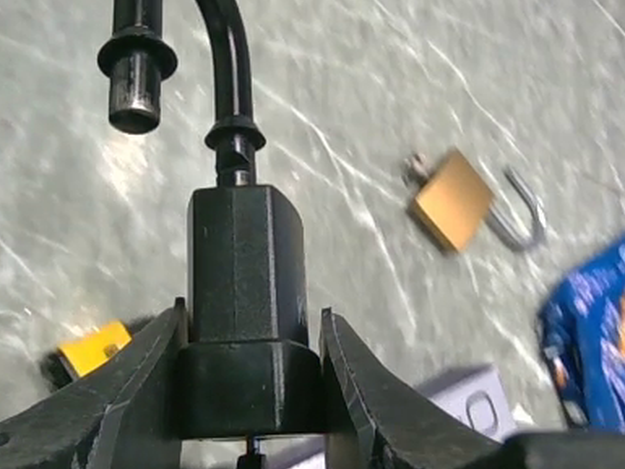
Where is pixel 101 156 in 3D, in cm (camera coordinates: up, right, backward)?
(4.4, -11.9, -35.5)

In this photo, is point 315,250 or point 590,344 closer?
point 315,250

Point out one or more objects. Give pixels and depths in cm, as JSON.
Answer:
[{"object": "brass padlock", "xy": [452, 200], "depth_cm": 47.0}, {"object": "black padlock", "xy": [250, 253], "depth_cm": 12.3}]

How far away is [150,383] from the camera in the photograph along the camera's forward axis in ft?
0.335

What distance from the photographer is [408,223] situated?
46.3cm

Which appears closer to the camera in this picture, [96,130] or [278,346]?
[278,346]

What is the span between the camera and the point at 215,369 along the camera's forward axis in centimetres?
11.7

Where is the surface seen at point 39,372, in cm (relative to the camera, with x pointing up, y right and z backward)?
(-6.9, -13.7, -31.1)

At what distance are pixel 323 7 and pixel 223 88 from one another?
354 millimetres

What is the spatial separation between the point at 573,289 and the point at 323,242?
22.9cm

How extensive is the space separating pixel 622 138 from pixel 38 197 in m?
0.542

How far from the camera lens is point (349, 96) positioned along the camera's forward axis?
1.517ft

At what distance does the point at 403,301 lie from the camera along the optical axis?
1.456ft

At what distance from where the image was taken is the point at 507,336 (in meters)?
0.489

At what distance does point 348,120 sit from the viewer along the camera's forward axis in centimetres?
45.6

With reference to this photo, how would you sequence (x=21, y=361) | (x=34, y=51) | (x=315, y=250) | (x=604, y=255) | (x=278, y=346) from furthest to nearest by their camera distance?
1. (x=604, y=255)
2. (x=315, y=250)
3. (x=34, y=51)
4. (x=21, y=361)
5. (x=278, y=346)

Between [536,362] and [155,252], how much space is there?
12.17 inches

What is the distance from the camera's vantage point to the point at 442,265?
0.471m
